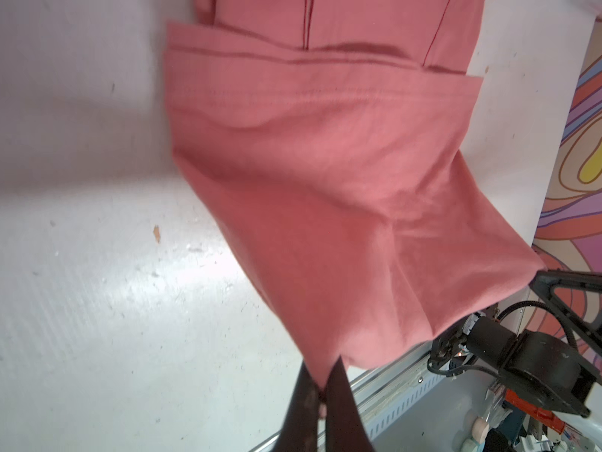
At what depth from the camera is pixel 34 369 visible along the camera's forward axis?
14.5 centimetres

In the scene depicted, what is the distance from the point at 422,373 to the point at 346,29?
431mm

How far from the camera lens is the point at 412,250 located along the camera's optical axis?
21.1cm

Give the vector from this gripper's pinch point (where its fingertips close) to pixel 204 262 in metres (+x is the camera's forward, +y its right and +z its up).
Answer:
(0.078, -0.069, 0.027)

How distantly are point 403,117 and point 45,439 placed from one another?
0.30 m

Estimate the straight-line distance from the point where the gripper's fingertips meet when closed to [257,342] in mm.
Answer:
132

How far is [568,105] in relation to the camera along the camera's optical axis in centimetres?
40.5

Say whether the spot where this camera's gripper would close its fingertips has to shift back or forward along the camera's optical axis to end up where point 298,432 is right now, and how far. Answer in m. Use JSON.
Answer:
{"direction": "back", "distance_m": 0.034}

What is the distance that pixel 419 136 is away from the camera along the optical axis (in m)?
0.21

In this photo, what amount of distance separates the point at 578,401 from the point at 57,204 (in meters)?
0.54

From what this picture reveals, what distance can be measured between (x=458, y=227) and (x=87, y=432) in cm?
30.3

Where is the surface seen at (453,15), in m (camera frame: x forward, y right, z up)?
(0.195, 0.125, 0.160)

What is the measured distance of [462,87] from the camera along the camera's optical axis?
21.7 centimetres

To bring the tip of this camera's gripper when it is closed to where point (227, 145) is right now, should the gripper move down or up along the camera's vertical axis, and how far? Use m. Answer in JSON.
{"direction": "up", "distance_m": 0.093}

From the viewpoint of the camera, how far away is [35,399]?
0.15 meters

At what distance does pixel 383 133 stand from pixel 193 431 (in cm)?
26.1

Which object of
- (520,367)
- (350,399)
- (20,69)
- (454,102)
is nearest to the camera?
(350,399)

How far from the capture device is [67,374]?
0.502 feet

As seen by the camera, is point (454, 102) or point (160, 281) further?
point (454, 102)

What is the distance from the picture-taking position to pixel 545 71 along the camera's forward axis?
333mm

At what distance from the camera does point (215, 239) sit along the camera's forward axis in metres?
0.17

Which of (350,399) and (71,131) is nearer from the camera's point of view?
(350,399)

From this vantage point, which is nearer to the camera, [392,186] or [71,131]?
[71,131]

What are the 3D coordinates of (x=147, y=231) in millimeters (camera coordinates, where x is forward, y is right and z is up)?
(151, -87, -3)

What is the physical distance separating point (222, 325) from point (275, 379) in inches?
3.31

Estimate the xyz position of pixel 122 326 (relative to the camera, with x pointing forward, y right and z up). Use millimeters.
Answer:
(160, -105, -55)

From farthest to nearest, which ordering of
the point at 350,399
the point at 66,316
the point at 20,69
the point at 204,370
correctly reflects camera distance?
the point at 204,370 → the point at 66,316 → the point at 20,69 → the point at 350,399
